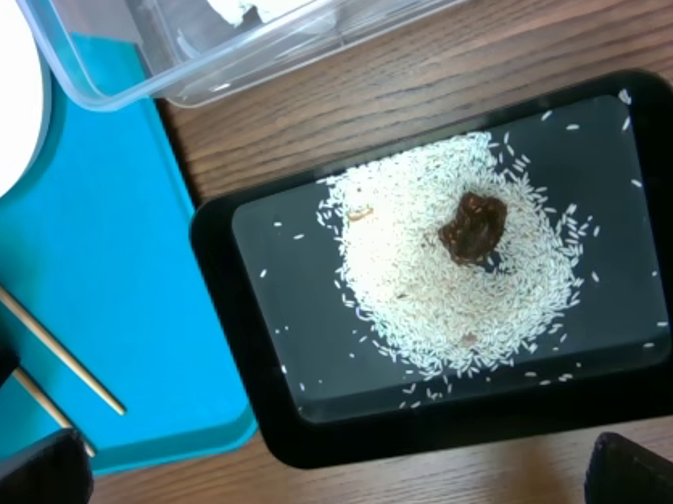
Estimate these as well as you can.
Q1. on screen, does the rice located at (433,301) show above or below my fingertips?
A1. Above

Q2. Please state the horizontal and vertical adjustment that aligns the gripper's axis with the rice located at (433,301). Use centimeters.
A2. Right: 6 cm; down: 9 cm

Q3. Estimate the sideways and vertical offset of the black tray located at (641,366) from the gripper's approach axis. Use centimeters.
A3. Right: 19 cm; down: 12 cm

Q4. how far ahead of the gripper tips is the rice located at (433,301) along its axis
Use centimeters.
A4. Around 22 cm

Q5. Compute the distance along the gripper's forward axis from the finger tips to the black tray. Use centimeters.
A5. Around 19 cm

